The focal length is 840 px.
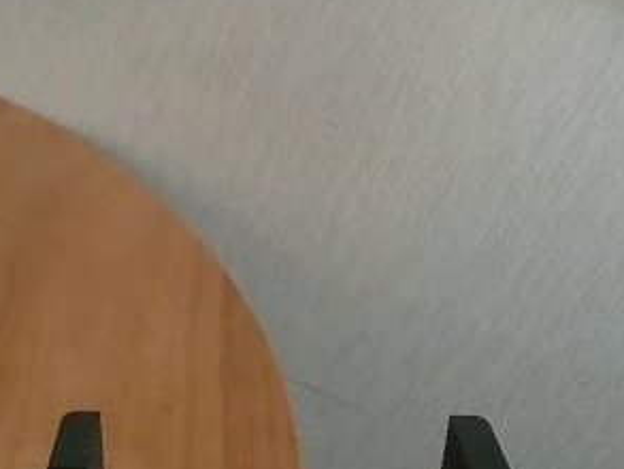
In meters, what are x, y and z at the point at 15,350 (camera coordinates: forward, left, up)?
(0.367, 0.133, -0.052)

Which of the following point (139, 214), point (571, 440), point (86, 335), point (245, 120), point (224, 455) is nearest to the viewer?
point (224, 455)

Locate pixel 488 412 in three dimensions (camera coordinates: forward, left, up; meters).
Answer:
(0.616, -0.124, -0.126)

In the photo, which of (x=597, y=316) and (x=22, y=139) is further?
(x=597, y=316)

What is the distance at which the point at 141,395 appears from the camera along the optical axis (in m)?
0.376

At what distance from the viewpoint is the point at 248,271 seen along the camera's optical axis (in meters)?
0.600

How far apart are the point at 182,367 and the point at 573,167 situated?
0.912ft

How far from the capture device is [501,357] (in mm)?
595

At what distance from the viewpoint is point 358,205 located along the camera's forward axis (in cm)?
56.6

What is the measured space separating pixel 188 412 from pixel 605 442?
13.84 inches

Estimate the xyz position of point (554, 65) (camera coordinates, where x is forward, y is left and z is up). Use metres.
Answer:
(0.509, -0.141, 0.100)

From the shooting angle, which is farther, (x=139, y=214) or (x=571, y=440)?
(x=571, y=440)

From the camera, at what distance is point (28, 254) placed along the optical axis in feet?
1.414

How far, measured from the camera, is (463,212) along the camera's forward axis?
21.90 inches

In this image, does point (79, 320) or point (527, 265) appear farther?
point (527, 265)

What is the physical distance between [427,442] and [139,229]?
11.03 inches

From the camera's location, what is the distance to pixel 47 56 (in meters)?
0.557

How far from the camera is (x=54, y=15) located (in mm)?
544

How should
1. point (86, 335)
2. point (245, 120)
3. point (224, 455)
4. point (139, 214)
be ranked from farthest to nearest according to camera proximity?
point (245, 120)
point (139, 214)
point (86, 335)
point (224, 455)

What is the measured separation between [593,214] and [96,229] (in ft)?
1.002

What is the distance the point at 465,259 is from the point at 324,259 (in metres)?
0.094

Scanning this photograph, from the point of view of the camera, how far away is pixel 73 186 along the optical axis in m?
0.506

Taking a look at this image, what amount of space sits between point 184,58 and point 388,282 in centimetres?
20.5
